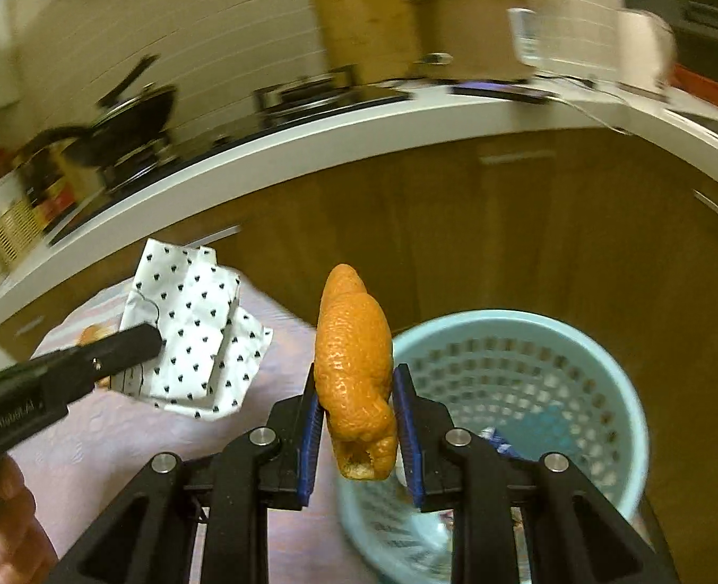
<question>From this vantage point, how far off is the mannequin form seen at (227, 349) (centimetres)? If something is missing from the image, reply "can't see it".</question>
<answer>can't see it</answer>
